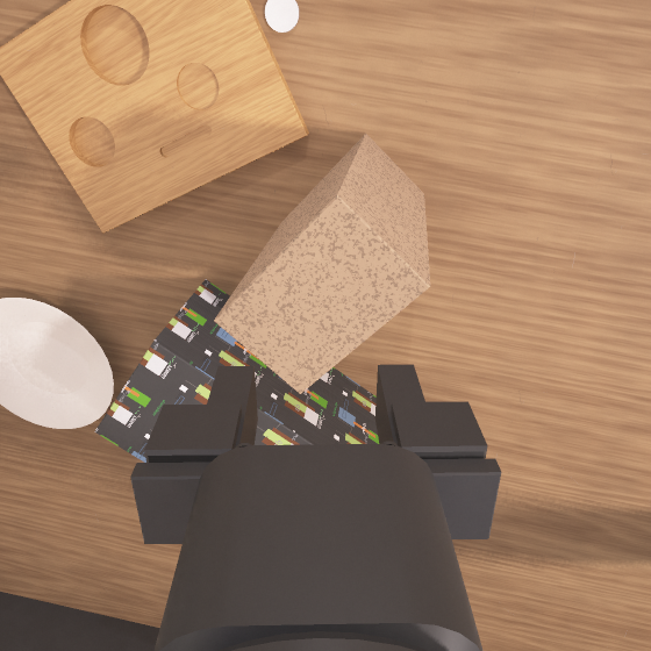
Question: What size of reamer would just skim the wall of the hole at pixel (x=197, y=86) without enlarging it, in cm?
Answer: 3.0

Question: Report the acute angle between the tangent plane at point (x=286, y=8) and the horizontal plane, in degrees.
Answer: 0

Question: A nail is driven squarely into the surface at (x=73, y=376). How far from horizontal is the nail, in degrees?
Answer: 90

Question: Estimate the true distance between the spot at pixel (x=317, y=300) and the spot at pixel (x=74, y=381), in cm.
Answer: 36.3

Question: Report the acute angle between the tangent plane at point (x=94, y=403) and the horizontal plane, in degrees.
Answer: 26

